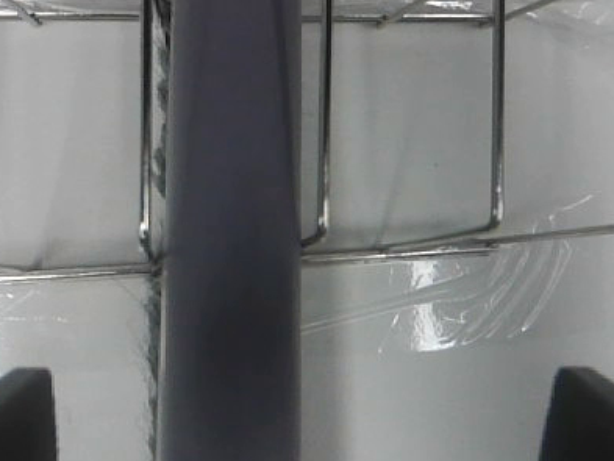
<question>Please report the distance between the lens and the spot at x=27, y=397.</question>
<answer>Close to 105 mm.</answer>
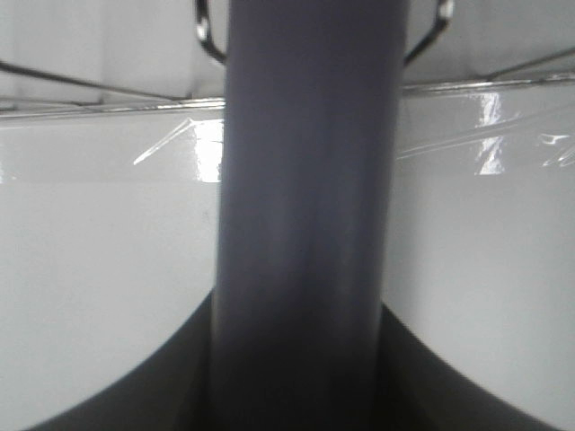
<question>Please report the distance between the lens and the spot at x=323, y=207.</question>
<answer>Close to 74 mm.</answer>
